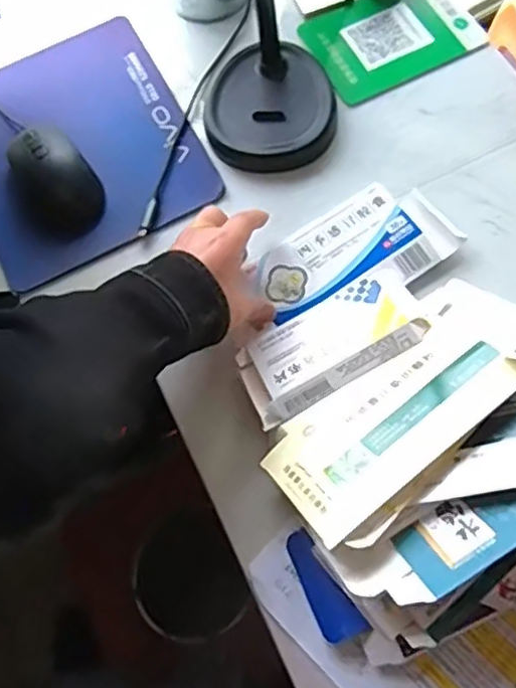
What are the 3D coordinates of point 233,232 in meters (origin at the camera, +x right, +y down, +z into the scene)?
(-0.018, -0.084, 0.489)

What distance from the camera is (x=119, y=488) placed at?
4.041ft

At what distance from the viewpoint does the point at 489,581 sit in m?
0.428

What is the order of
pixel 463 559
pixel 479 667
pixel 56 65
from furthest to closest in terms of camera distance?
pixel 56 65, pixel 479 667, pixel 463 559

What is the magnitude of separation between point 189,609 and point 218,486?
778 millimetres

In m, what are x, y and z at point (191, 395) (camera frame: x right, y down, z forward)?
(-0.053, 0.041, 0.525)

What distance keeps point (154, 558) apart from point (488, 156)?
3.085 ft

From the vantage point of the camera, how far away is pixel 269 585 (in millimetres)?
478

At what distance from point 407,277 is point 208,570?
822 millimetres

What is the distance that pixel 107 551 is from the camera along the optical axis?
1.240m

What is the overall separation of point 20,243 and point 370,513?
39.0 cm

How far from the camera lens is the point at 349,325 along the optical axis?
51.0cm

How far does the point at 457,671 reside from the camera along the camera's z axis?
447mm

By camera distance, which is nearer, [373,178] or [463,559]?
[463,559]

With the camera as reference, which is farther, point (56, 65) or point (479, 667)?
point (56, 65)

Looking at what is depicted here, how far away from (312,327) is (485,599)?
22.7cm

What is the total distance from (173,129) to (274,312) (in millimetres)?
215

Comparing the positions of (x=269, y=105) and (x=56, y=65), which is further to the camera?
(x=56, y=65)

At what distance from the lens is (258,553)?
1.587ft

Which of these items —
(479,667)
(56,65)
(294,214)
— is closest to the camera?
(479,667)

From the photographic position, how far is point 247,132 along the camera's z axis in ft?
1.948

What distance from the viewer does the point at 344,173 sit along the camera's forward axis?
0.583 meters

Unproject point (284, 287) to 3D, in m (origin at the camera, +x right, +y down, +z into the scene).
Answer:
(0.022, -0.048, 0.552)
